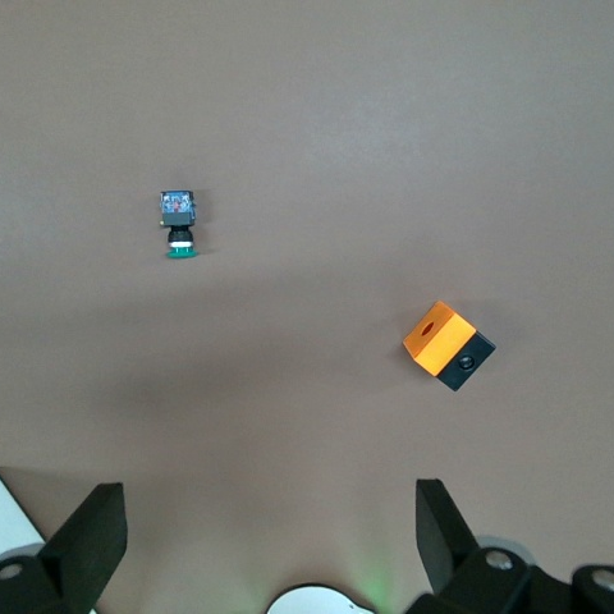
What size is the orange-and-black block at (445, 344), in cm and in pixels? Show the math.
True size ≈ 9.1 cm
Opposite edges: (419, 321), (475, 370)
Size in the image = √((475 - 419)² + (370 - 321)²) = 74 px
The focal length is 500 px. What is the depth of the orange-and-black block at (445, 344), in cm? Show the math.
Distance from the camera = focal length × true size / size in the image = 500 × 9.1 / 74 = 61.5 cm
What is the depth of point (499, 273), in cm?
61.7
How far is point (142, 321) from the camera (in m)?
0.634
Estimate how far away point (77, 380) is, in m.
0.652
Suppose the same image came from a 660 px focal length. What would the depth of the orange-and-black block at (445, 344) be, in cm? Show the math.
Distance from the camera = focal length × true size / size in the image = 660 × 9.1 / 74 = 81.2 cm
